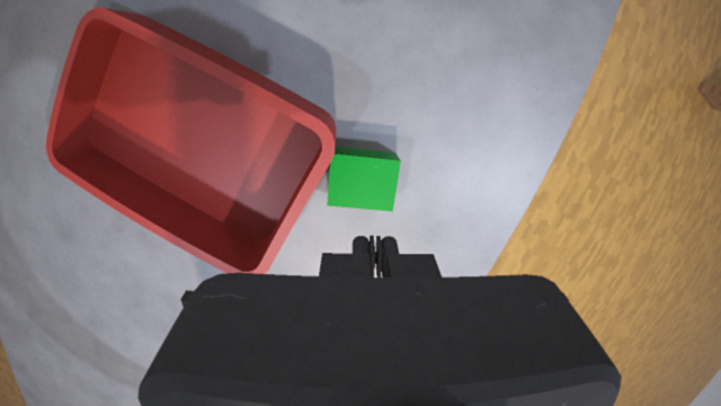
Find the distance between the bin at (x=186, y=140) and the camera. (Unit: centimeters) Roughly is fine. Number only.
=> 26
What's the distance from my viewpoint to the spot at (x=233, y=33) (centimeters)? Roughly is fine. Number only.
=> 24
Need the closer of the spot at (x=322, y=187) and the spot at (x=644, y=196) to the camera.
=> spot at (x=322, y=187)
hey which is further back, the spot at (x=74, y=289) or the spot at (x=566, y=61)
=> spot at (x=74, y=289)
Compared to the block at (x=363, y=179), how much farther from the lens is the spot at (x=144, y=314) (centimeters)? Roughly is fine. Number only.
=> 7
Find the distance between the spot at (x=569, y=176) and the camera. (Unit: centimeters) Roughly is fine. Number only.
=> 122
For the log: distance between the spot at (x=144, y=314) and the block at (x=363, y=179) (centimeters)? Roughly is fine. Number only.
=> 29
